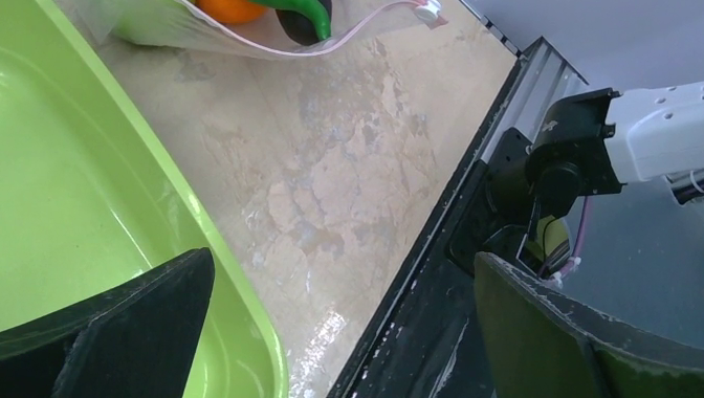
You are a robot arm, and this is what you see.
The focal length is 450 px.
How far off is pixel (81, 307) from whoever took this picture, in cm? Roughly is fine.
It's about 10cm away.

I need to know which is nearer the camera, pixel (326, 148) or pixel (235, 289).
Looks like pixel (235, 289).

Between pixel (18, 369) and pixel (26, 184), what's closest to the camera?
Pixel (18, 369) is closest.

